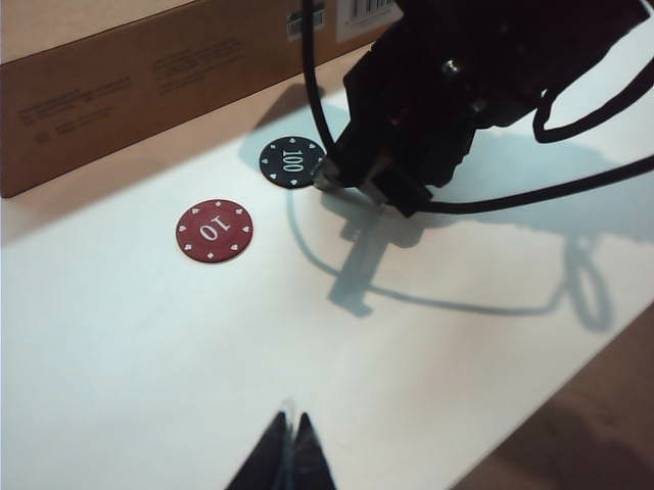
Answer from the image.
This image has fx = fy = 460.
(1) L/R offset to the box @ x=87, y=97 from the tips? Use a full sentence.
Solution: To be in line with the box @ x=87, y=97, the fingertips should slide 117 millimetres left.
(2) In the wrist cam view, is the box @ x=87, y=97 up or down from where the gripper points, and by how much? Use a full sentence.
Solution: The up/down move of the end effector in its own frame that lines it up with the box @ x=87, y=97 is 31 millimetres up.
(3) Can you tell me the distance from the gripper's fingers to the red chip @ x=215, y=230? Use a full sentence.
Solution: Right now, the red chip @ x=215, y=230 is 159 millimetres from the gripper tips.
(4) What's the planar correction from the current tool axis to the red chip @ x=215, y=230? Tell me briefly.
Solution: It's 54 millimetres left and 29 millimetres down.
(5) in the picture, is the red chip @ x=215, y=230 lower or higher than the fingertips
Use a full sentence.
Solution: In the picture, the red chip @ x=215, y=230 appears higher than the fingertips.
